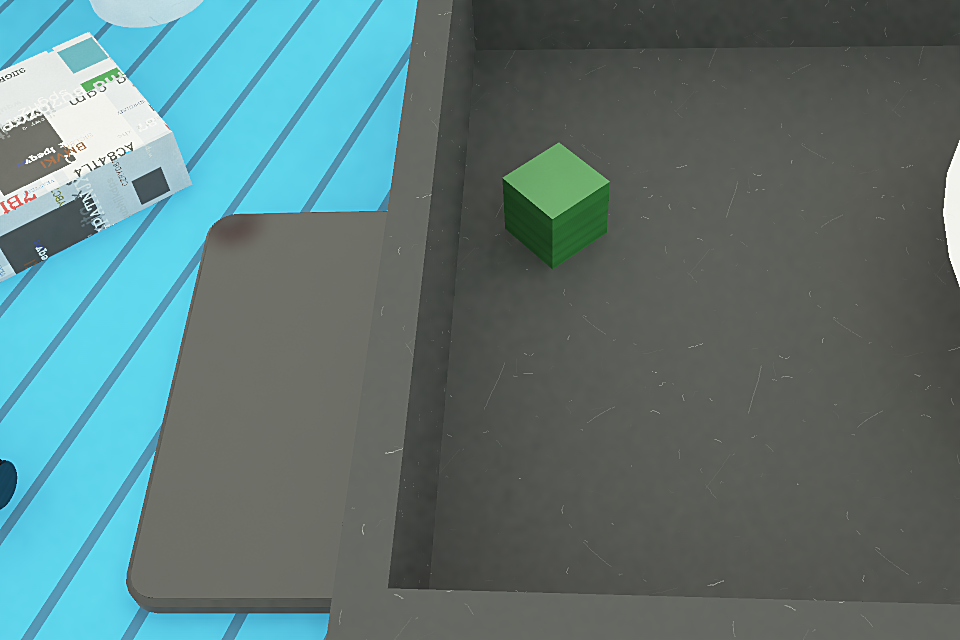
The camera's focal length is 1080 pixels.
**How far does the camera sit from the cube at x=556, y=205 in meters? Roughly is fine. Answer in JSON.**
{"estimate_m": 0.37}

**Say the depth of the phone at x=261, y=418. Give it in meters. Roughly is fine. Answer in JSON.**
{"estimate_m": 0.35}

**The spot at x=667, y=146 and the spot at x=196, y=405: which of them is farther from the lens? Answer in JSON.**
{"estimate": "spot at x=667, y=146"}

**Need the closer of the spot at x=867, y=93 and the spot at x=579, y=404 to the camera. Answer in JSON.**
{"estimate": "spot at x=579, y=404"}

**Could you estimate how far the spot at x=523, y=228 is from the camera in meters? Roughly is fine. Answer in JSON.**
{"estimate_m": 0.39}

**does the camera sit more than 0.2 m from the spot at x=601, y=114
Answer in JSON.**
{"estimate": true}

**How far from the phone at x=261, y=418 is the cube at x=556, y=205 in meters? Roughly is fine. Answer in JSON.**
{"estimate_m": 0.12}

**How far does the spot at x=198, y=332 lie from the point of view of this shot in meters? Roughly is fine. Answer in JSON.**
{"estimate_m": 0.37}

